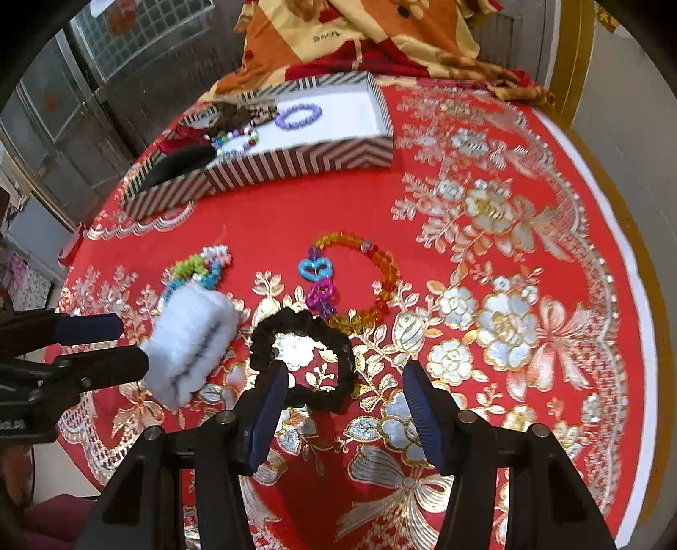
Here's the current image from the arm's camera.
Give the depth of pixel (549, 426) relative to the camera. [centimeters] 11.4 cm
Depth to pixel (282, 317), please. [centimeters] 16.0 cm
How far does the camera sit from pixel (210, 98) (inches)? 16.7 in
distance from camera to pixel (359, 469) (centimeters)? 12.5 cm
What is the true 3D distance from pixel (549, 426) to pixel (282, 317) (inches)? 7.5 in
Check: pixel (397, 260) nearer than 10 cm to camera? No
